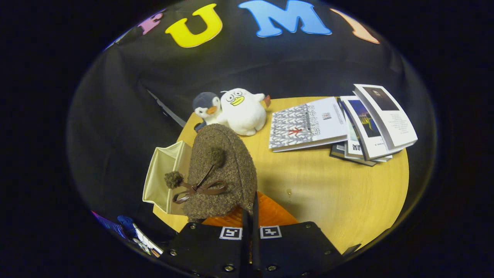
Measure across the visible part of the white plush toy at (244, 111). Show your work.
True size ≈ 16.3 cm
Edge pixels: (221, 107), (265, 116)
Size in the image = √((265 − 221)² + (116 − 107)²) = 45 px
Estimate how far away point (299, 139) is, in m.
0.352
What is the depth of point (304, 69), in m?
0.468
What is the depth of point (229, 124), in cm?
46.1
